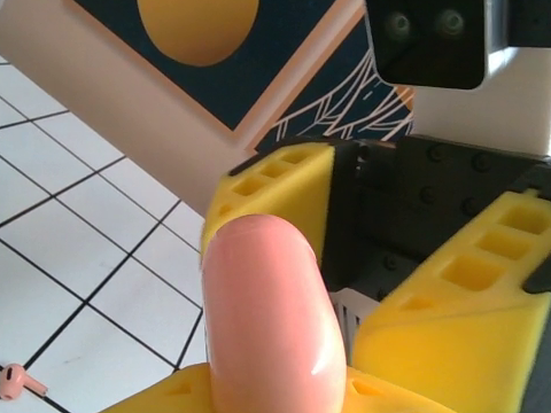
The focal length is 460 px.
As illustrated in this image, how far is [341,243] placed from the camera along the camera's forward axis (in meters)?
0.18

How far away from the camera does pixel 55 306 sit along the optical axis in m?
0.37

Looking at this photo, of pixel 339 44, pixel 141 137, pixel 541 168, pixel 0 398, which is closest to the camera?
pixel 541 168

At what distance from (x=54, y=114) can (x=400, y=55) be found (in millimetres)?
570

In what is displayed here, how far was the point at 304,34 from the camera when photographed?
0.65m

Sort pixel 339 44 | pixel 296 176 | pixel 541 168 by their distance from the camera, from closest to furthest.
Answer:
pixel 541 168, pixel 296 176, pixel 339 44

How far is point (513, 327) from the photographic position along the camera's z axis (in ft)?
0.29

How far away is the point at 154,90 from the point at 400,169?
59.9 cm

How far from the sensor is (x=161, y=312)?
45.0cm

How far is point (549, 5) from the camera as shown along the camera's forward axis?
127 mm

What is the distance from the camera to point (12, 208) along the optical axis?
16.44 inches

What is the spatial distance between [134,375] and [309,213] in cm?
27.7

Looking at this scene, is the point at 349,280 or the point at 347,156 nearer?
the point at 347,156

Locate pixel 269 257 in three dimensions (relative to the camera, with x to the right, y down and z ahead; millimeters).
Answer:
(-1, 8, 74)

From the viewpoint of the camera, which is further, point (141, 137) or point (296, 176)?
point (141, 137)

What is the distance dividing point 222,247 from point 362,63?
63.1 centimetres

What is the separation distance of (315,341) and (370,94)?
0.65 metres

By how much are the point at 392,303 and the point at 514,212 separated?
4.5cm

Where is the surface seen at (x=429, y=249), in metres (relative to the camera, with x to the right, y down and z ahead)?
(0.056, 0.016, 0.166)

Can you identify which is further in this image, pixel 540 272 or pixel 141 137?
pixel 141 137

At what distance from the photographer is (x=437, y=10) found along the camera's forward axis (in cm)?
13.7

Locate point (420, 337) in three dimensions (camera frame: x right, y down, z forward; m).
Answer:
(0.029, 0.027, 0.091)

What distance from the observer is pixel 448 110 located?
0.537 feet
